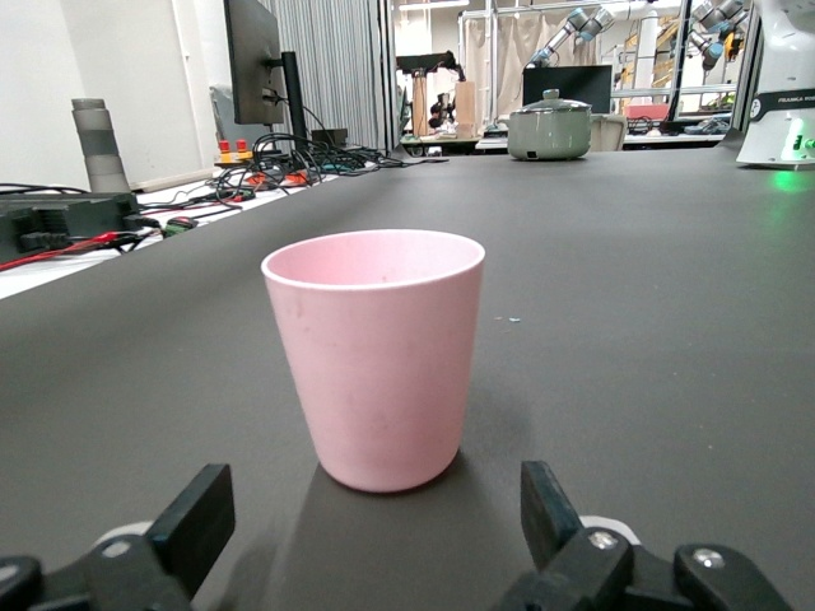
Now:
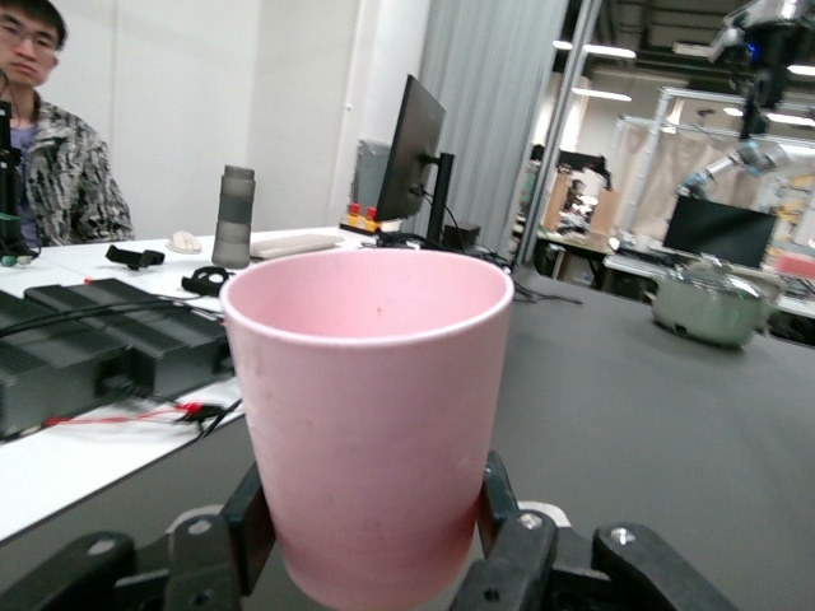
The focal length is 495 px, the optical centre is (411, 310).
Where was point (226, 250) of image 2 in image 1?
[102, 183]
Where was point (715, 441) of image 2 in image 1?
[548, 191]
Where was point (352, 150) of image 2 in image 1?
[204, 99]
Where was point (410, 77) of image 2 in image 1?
out of view
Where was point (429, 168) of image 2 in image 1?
[276, 72]
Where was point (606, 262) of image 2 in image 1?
[477, 146]
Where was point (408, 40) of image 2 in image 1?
out of view
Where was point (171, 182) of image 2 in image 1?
[23, 177]
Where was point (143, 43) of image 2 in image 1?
out of view
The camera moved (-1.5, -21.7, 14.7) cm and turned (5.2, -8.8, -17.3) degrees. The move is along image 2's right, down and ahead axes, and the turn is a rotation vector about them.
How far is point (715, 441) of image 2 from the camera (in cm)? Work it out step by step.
In image 1: (548, 191)
Lens distortion: small
With the camera's turn undone = (548, 191) rotated by (-5.2, 8.8, 17.3) degrees = (655, 291)
Disparity in y = 291 - 441 = -150 px
Pixels from centre = 291 - 310 = -19 px
Depth = (focal length * move down - pixels from centre * move ahead) / disparity = (495 * (-21.7) - (-19) * 14.7) / (-150) = (-10741.5 - (-279.3)) / (-150) = -10462.2 / (-150) = 69.7 cm
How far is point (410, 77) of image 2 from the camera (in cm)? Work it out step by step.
In image 1: out of view, so can't triangulate
Estimated depth: about 101.2 cm
